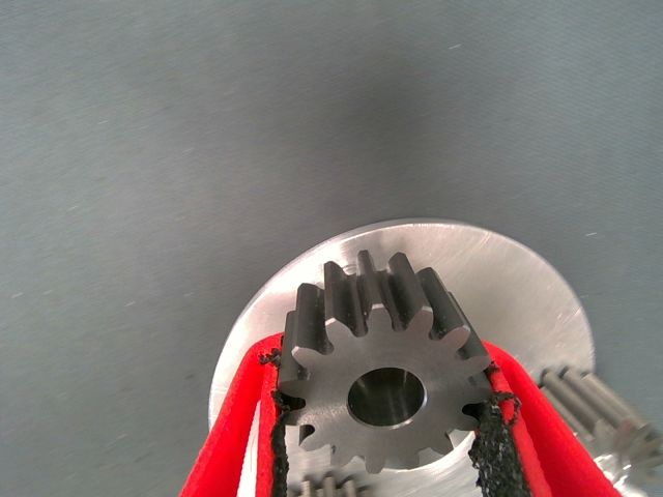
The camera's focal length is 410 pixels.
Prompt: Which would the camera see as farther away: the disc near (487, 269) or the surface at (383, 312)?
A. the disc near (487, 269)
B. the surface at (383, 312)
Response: A.

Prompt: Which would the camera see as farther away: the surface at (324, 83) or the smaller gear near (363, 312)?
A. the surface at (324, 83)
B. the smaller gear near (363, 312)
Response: A.

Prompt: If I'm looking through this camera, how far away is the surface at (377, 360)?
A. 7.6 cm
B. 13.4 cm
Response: A.

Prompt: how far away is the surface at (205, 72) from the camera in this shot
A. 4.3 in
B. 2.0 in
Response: A.

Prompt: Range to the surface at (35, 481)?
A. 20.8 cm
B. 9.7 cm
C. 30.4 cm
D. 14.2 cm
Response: D.

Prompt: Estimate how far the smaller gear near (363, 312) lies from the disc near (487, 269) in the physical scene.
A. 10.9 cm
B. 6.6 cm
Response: B.

